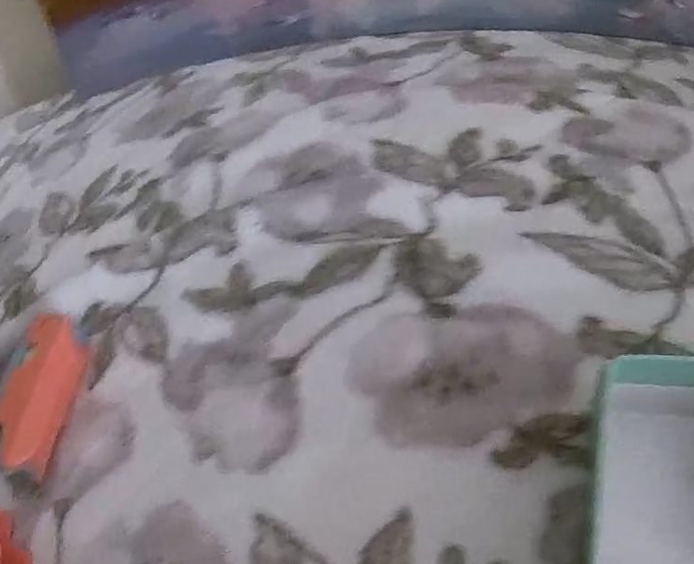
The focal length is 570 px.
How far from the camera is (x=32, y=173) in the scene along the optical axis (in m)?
0.364

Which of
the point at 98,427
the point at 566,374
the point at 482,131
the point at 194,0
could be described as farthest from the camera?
the point at 194,0

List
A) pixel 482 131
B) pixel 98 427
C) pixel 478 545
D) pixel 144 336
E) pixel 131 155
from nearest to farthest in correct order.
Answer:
pixel 478 545 < pixel 98 427 < pixel 144 336 < pixel 482 131 < pixel 131 155

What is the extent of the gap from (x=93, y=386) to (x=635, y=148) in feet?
0.884

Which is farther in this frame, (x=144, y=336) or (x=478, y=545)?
(x=144, y=336)

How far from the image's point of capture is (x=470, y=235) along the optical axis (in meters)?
0.227

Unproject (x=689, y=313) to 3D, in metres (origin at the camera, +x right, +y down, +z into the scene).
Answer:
(0.126, 0.004, 0.185)

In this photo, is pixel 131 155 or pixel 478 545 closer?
pixel 478 545

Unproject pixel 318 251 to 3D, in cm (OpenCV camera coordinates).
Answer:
(-1.2, -1.3, 23.7)

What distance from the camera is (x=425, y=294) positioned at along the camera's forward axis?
0.696 feet

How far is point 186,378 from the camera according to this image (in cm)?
21.1

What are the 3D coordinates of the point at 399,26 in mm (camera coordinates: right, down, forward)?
(32, -176, 358)

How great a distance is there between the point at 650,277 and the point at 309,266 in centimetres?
13.5

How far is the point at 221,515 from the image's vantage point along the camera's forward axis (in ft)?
0.567

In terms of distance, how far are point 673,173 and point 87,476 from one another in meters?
0.285

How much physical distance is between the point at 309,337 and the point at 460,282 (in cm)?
6.0

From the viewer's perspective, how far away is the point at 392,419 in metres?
0.182

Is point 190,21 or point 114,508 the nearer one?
point 114,508

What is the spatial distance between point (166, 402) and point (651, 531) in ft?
0.577

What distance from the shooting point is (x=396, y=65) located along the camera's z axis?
1.081 feet

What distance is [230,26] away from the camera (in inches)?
14.71

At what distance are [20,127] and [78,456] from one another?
1.186 ft

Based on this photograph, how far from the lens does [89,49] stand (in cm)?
39.1
